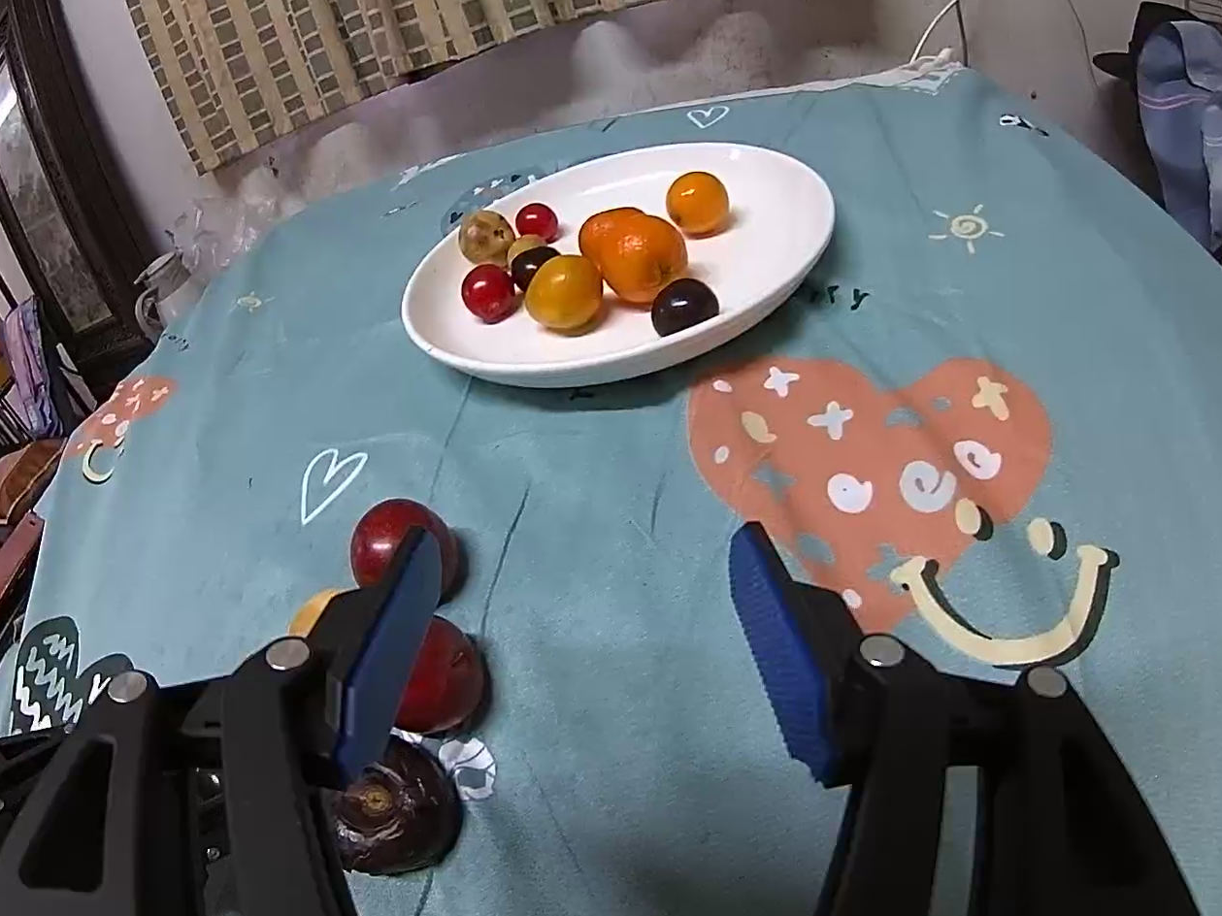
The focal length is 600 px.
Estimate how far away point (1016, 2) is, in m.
0.71
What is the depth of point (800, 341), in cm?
26.1
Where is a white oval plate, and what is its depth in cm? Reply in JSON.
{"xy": [754, 265], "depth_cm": 31.0}
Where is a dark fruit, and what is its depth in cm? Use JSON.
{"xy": [684, 305], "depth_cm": 26.2}
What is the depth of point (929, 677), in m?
0.07
